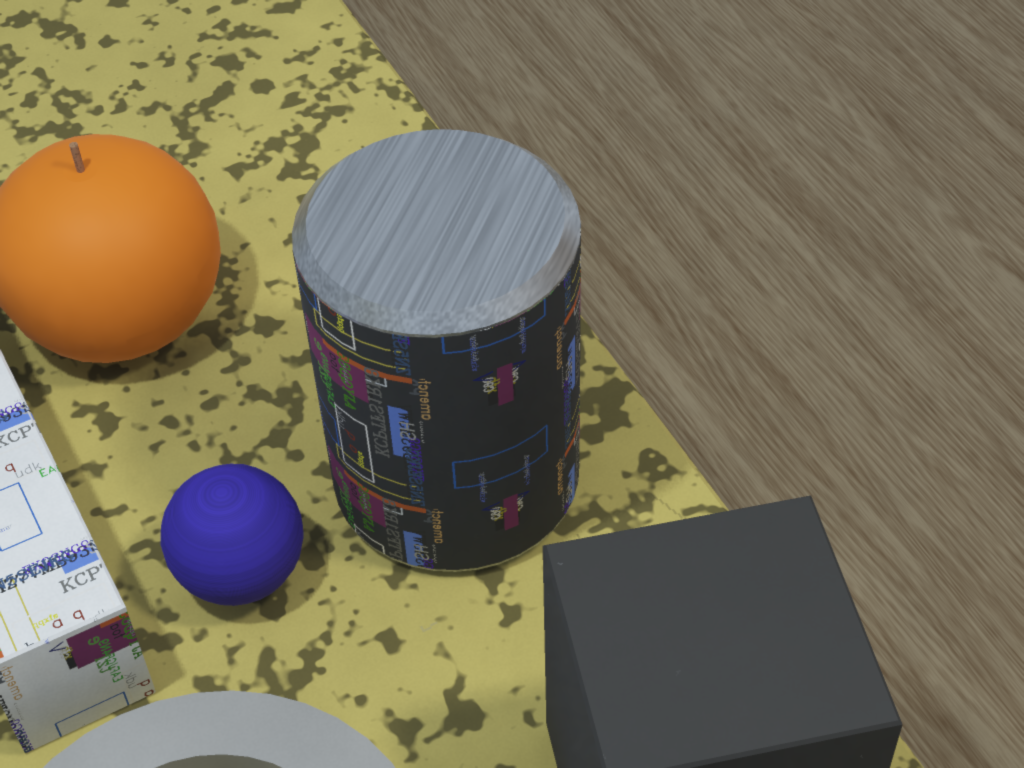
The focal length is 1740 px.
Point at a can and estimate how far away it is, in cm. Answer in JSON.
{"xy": [445, 344], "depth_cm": 42.3}
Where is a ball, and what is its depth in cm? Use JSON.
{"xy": [231, 534], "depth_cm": 47.0}
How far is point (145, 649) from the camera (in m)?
0.489
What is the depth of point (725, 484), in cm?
133.1
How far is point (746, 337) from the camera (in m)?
1.427
